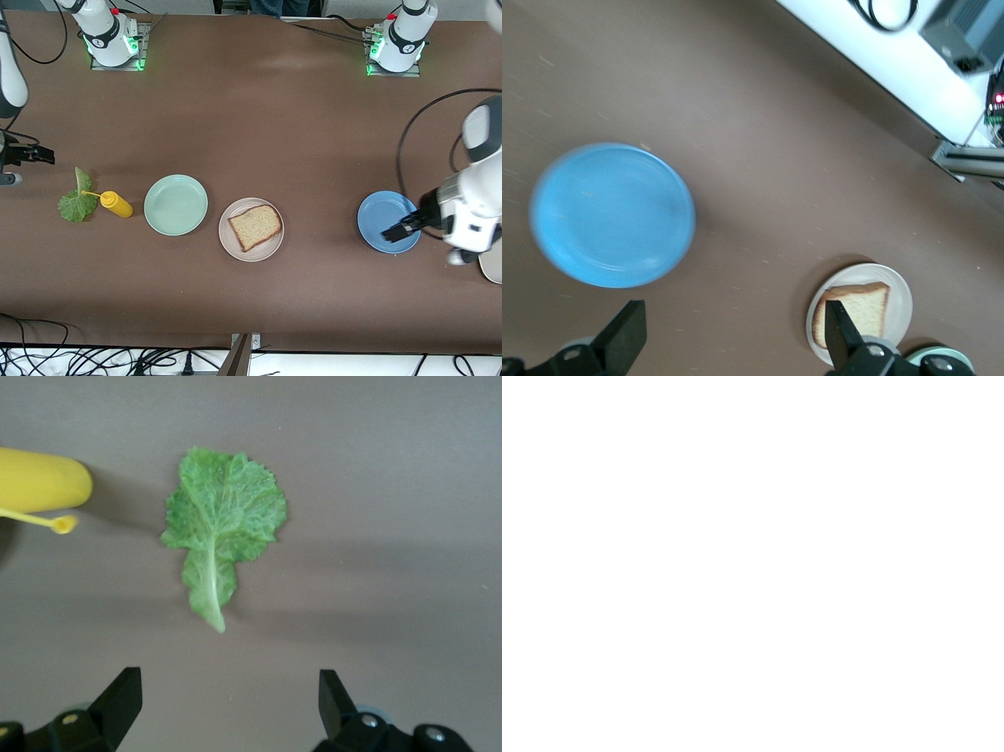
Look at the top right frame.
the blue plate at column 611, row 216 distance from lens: 423 mm
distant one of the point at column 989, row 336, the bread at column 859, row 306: the point at column 989, row 336
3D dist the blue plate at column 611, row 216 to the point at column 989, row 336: 775 mm
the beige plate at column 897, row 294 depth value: 548 mm
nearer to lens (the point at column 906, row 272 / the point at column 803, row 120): the point at column 803, row 120
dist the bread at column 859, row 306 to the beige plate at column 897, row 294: 75 mm
